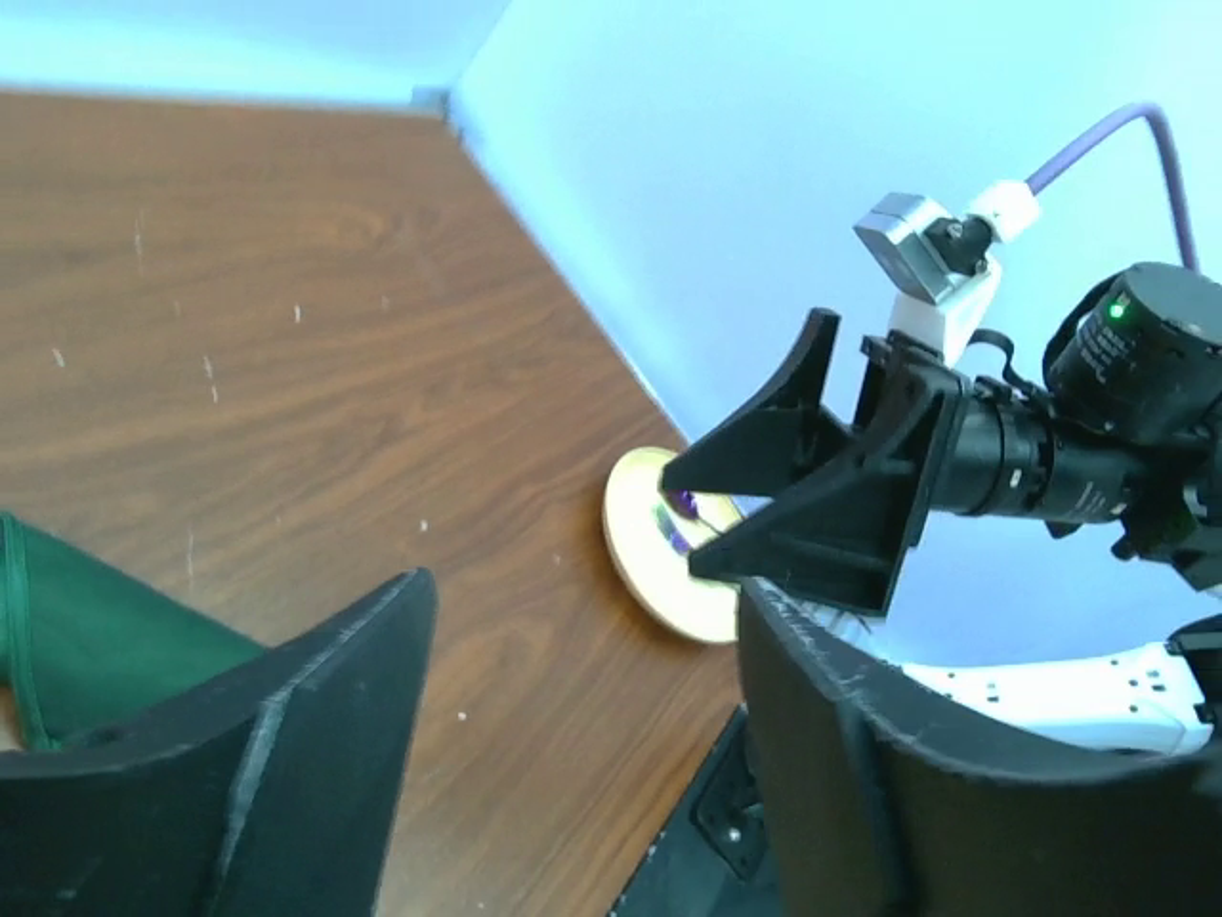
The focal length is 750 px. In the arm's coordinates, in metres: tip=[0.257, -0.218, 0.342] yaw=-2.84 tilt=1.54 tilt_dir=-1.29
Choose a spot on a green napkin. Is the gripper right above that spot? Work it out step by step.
Green napkin: pixel (96, 648)
Where the gripper would land: (166, 874)
Error right in the picture ≈ -0.069 m
Error up in the picture ≈ 0.082 m
Picture right, in the arm's axes = (cos(yaw), sin(yaw)) = (cos(-2.84), sin(-2.84)) = (-0.955, -0.297)
Picture up, in the arm's axes = (-sin(yaw), cos(yaw)) = (0.297, -0.955)
Move = error right × picture right + error up × picture up = -0.069 × (-0.955, -0.297) + 0.082 × (0.297, -0.955) = (0.090, -0.058) m
New position = tip + move = (0.257, -0.218) + (0.090, -0.058) = (0.347, -0.276) m
Length of the move = √(0.090² + (-0.058)²) = 0.107 m
Lined up (within 0.02 m)? 0.107 ≥ 0.02, so no
